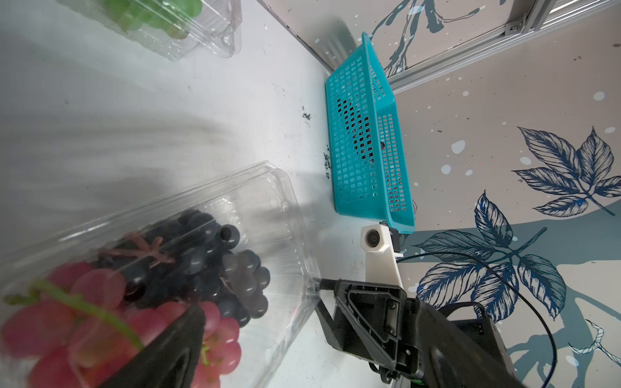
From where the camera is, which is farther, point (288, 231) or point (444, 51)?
point (444, 51)

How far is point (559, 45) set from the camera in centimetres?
48.5

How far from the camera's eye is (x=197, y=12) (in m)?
0.153

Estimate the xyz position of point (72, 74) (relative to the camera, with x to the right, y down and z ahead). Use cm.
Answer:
(-14.8, -6.7, 13.6)

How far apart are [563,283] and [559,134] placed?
301 millimetres

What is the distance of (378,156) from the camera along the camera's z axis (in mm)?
355

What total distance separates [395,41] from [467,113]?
261 millimetres

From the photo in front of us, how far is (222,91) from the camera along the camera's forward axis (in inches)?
9.24

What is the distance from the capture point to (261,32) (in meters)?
0.314

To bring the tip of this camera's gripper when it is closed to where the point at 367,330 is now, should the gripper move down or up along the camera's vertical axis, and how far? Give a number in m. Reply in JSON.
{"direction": "down", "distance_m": 0.069}

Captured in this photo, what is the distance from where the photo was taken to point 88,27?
147 mm

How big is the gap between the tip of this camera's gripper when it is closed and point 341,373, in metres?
0.328

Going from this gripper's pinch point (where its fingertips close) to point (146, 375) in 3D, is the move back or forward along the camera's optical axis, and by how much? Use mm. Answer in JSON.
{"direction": "back", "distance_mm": 32}

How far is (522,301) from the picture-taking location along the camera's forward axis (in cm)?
50.6

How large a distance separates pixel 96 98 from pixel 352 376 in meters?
0.464

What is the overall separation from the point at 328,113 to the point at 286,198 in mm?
236

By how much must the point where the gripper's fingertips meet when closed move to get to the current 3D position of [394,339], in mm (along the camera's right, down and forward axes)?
(78, 78, 105)

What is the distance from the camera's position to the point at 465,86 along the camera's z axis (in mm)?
581

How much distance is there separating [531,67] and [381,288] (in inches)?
25.30

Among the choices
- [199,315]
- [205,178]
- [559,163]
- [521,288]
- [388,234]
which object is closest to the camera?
[199,315]

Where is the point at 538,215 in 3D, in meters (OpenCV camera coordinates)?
(0.514, 0.054, 0.487)

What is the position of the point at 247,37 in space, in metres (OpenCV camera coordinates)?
(-0.081, -0.187, 0.286)

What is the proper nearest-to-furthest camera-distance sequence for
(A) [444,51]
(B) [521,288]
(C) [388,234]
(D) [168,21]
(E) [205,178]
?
(D) [168,21] < (E) [205,178] < (C) [388,234] < (B) [521,288] < (A) [444,51]

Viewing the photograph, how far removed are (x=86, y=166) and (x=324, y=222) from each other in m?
0.299

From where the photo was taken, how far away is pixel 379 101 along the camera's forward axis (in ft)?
1.956

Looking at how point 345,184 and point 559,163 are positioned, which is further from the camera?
point 559,163

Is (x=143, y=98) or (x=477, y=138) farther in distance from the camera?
(x=477, y=138)
